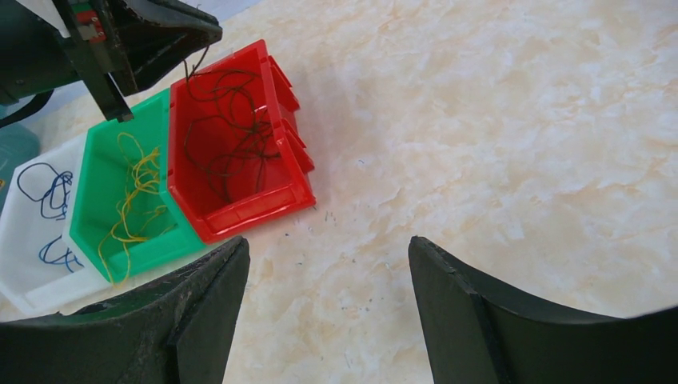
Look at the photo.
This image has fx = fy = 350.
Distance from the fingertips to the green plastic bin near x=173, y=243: 0.25m.
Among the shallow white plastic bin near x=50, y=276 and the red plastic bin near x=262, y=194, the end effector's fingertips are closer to the red plastic bin.
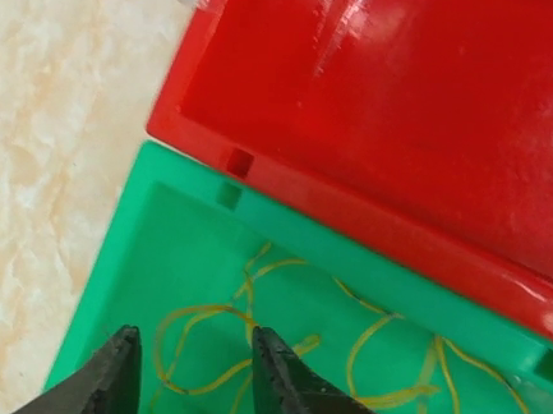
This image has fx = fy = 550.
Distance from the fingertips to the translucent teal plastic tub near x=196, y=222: 0.06m.
